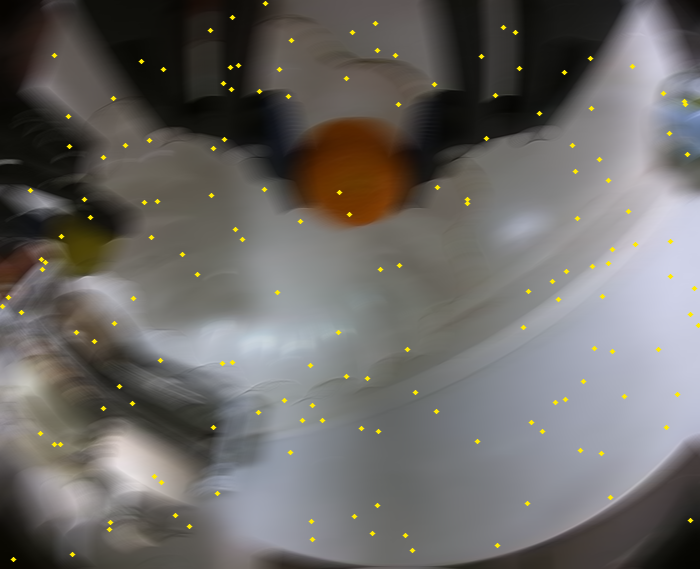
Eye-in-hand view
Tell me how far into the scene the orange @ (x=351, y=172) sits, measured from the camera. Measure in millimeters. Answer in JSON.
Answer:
{"answer_mm": 87}
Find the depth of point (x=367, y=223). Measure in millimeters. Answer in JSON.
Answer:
{"answer_mm": 104}
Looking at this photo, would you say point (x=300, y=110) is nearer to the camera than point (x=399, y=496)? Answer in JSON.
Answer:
{"answer": true}
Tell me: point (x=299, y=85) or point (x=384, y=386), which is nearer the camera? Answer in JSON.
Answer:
{"answer": "point (x=299, y=85)"}
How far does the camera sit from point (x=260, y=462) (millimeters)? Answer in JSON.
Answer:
{"answer_mm": 326}
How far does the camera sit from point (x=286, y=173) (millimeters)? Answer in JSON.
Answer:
{"answer_mm": 86}
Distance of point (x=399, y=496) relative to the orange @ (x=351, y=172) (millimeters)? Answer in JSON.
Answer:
{"answer_mm": 268}
